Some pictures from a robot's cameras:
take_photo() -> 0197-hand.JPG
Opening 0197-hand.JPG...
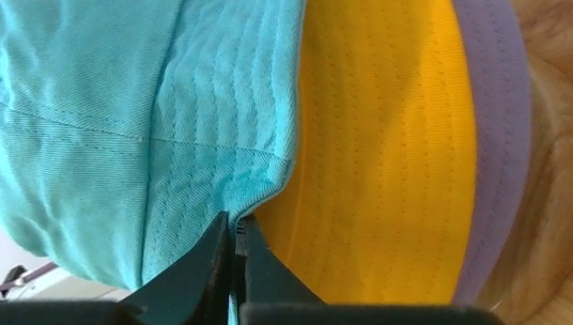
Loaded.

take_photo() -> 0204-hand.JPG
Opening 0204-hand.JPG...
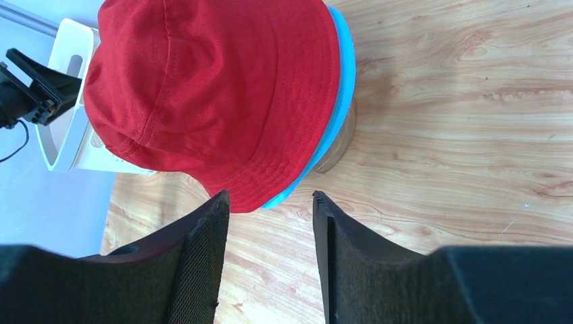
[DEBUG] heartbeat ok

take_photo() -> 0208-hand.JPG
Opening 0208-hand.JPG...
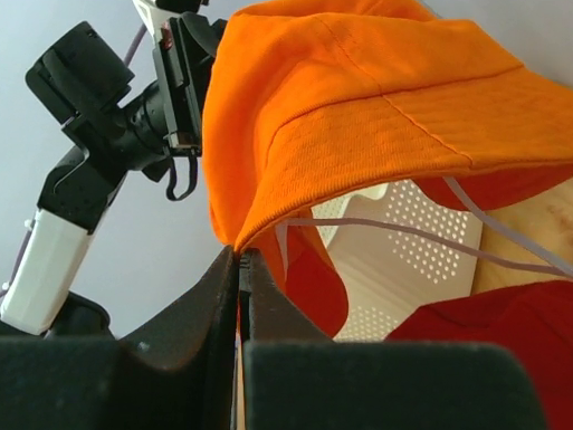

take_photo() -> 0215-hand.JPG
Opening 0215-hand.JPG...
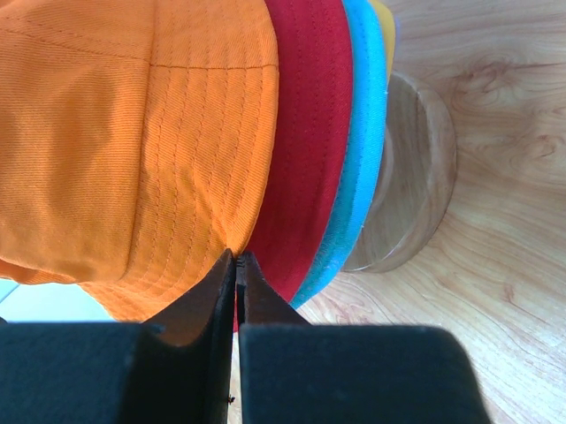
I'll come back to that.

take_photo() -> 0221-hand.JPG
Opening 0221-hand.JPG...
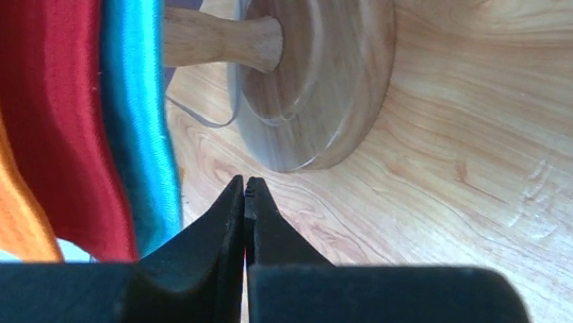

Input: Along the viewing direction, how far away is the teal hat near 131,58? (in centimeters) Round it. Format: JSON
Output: {"answer_cm": 13}
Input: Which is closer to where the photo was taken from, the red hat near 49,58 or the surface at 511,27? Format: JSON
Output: {"answer": "red hat near 49,58"}
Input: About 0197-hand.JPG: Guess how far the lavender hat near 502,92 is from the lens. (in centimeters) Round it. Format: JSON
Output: {"answer_cm": 15}
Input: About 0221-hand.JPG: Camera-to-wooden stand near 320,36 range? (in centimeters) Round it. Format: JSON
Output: {"answer_cm": 25}
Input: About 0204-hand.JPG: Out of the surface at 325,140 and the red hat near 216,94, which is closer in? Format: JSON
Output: {"answer": "red hat near 216,94"}
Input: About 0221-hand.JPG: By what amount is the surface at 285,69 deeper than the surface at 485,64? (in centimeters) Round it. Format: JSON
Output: {"answer_cm": 8}
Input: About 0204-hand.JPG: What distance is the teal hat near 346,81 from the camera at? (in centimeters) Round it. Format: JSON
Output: {"answer_cm": 23}
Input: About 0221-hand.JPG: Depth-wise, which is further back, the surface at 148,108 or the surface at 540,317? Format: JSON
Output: {"answer": "surface at 540,317"}
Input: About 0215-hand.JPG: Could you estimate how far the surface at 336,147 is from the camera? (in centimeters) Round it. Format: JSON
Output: {"answer_cm": 14}
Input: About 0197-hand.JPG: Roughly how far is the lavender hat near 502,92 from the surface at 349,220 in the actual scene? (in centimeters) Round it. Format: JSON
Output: {"answer_cm": 6}
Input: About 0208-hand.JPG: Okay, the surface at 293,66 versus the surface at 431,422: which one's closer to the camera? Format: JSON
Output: {"answer": "surface at 431,422"}
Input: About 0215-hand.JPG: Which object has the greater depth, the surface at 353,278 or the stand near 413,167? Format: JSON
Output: {"answer": "surface at 353,278"}
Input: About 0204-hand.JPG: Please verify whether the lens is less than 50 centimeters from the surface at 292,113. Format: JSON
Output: {"answer": true}
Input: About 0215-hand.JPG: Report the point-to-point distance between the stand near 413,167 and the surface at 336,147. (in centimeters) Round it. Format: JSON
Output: {"answer_cm": 12}
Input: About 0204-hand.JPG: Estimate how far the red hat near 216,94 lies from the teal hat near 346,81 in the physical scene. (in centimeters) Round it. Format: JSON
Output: {"answer_cm": 10}
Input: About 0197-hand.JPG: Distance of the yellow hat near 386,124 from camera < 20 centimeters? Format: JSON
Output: {"answer": true}
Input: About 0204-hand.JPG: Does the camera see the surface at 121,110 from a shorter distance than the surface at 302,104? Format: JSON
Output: {"answer": true}
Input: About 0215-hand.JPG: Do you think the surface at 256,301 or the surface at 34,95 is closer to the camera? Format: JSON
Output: {"answer": "surface at 256,301"}
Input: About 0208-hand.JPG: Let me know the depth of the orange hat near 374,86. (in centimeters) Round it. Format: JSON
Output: {"answer_cm": 17}
